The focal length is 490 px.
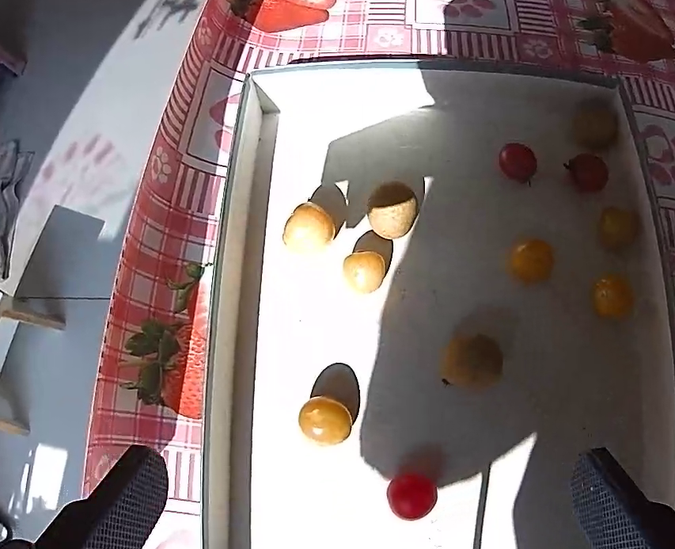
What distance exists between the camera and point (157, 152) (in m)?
0.230

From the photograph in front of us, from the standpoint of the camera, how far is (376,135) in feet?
0.869

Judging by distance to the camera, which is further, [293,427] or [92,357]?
[92,357]

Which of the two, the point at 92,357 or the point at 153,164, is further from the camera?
the point at 92,357

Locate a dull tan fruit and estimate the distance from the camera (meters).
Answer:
[472, 360], 0.199 meters

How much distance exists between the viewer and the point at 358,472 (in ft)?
0.685

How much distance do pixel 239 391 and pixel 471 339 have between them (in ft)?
0.366

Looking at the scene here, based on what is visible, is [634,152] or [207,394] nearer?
[207,394]

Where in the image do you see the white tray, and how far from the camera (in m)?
(227, 323), 0.226 m

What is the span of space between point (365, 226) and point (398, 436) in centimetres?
10.4

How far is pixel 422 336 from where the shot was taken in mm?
226

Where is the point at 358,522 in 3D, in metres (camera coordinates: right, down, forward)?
(0.008, 0.112, 0.201)

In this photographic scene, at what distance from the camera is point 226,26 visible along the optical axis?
0.926 ft

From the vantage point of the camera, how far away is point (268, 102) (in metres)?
0.270

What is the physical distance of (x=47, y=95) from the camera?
1.127m

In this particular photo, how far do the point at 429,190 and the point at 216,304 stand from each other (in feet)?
0.401

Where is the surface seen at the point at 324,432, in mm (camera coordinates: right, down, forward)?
(-6, 67, 201)

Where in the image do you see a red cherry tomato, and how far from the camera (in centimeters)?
(411, 497), 18.7 centimeters

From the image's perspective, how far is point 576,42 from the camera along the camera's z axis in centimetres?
27.9

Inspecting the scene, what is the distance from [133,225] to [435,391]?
0.524ft
